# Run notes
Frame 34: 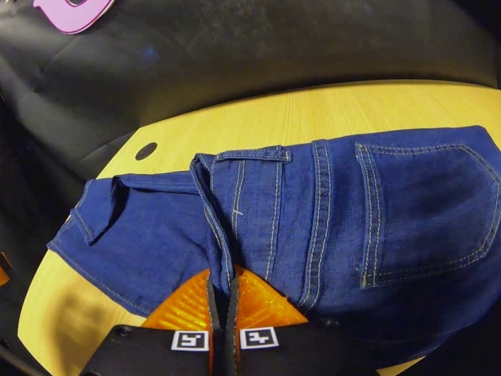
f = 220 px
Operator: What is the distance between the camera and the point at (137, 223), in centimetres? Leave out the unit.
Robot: 20.7
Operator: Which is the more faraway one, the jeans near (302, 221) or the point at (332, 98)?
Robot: point at (332, 98)
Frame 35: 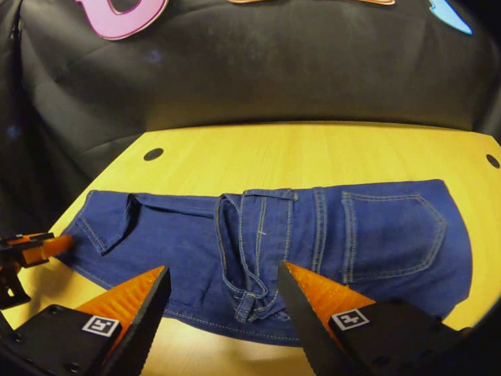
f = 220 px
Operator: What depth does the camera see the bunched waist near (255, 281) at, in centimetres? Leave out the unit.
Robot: 20.2
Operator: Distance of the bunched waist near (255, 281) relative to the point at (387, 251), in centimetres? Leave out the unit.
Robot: 14.4
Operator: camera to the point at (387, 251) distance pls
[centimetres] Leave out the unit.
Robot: 18.7
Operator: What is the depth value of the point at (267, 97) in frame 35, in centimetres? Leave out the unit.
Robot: 44.2
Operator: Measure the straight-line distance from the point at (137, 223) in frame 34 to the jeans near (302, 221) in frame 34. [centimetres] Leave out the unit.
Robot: 17.0
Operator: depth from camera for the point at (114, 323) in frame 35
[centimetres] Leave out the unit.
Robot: 5.8
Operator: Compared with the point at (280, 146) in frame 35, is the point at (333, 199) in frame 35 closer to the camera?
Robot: Yes.
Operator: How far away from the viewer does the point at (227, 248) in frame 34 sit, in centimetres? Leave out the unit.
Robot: 12.8
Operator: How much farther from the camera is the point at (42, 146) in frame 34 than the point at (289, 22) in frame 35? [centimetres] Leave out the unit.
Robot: 20.7
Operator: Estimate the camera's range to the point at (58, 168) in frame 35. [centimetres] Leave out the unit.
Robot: 56.1
